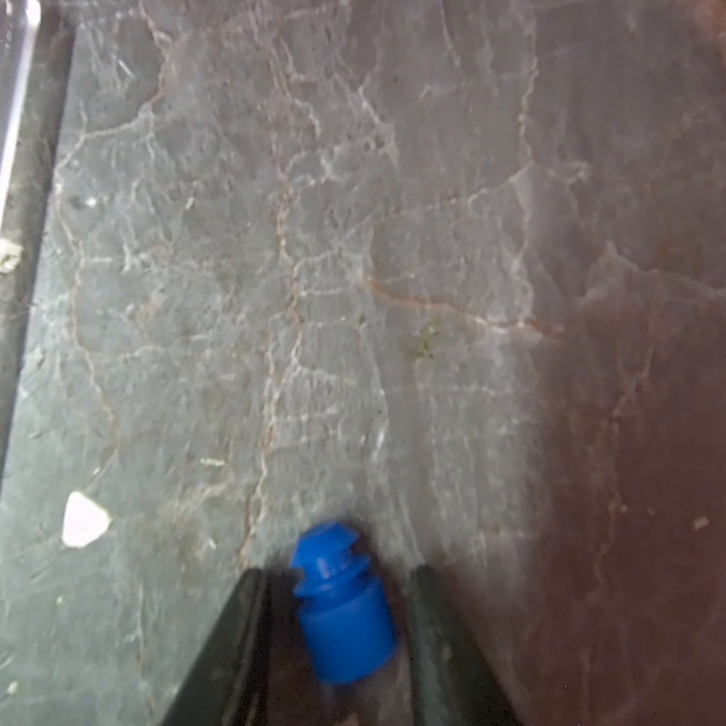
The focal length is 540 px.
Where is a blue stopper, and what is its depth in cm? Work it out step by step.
Location: (341, 614)
Endpoints: (298, 616), (381, 588)
Apparent size = sqrt((381 - 298)^2 + (616 - 588)^2) = 88 px
True size: about 1.5 cm
Depth = focal length * true size / apparent size = 540 * 1.5 / 88 = 9.2 cm
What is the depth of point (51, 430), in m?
0.098
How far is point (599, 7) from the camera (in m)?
0.121
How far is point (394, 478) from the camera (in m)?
0.104
